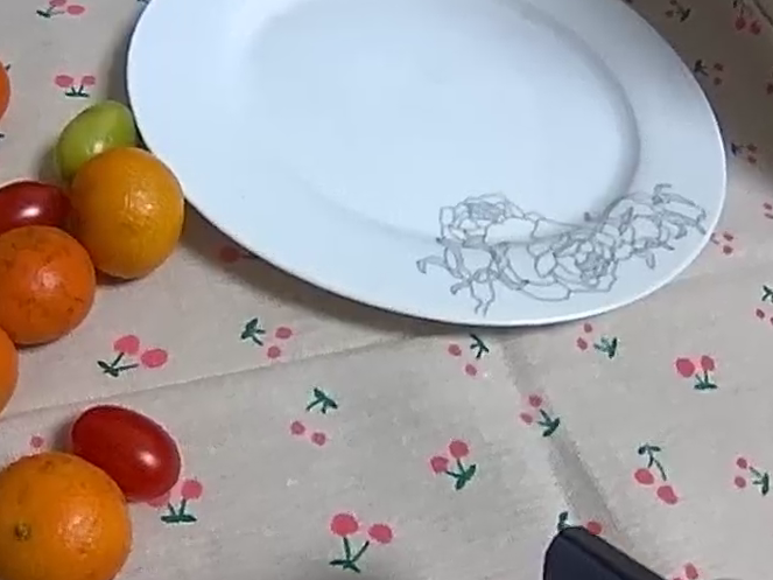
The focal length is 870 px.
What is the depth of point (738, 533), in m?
0.20
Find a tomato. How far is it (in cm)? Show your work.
Position in the image: (120, 442)
Edge pixels: (84, 411), (173, 486)
Apparent size = √((173 - 84)² + (486 - 411)²) = 116 px
Real size ≈ 2.7 cm
Depth = focal length × real size / apparent size = 870 × 2.7 / 116 = 20.2 cm
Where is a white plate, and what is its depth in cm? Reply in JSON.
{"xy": [419, 116], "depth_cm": 28.3}
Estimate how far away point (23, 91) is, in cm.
28.3
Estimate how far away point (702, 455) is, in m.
0.22
